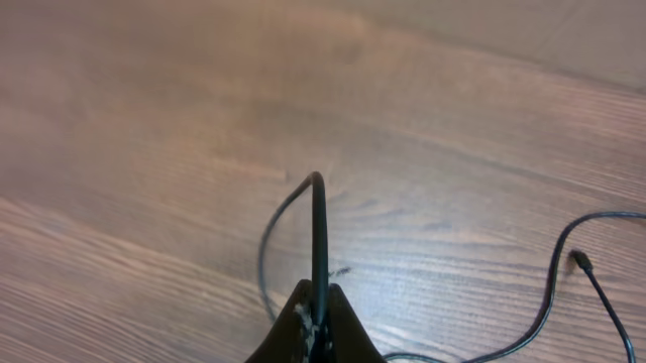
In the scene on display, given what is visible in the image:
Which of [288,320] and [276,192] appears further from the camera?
[276,192]

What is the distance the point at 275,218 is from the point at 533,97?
35.8cm

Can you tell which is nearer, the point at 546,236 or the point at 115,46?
the point at 546,236

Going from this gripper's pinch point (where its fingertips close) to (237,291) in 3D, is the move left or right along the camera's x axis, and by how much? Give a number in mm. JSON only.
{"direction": "left", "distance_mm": 84}

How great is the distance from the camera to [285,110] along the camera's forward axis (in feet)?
1.30

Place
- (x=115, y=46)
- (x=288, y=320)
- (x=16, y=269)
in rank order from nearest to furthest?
(x=288, y=320) < (x=16, y=269) < (x=115, y=46)

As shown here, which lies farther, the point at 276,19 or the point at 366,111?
the point at 276,19

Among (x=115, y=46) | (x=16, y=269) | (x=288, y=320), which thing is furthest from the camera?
(x=115, y=46)

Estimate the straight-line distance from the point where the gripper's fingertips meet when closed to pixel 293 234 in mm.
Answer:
252

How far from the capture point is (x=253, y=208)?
0.35m

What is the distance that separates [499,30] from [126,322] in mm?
568

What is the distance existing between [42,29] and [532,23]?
661 millimetres

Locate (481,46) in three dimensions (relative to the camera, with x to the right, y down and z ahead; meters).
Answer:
(0.213, -0.183, 0.440)

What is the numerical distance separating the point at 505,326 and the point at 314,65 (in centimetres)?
36.3

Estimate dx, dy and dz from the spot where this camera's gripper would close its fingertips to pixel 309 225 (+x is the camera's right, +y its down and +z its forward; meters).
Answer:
(-0.014, 0.012, 0.253)

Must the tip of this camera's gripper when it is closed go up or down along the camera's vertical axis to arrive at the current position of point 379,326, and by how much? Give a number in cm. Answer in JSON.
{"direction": "down", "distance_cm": 10.6}

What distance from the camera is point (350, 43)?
433 millimetres

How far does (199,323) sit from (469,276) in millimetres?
273

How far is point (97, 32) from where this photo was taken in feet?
1.40

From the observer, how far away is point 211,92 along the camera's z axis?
400 millimetres

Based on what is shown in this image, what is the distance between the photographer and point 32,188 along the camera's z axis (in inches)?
13.80

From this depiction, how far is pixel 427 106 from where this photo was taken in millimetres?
405

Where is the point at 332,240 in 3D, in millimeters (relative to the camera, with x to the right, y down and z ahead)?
(9, 61, 345)

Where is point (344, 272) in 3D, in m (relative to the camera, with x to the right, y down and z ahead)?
(0.021, 0.092, 0.333)

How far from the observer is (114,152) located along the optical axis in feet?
1.21

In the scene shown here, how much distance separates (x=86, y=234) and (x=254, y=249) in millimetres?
175

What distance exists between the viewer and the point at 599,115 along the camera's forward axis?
0.41 metres
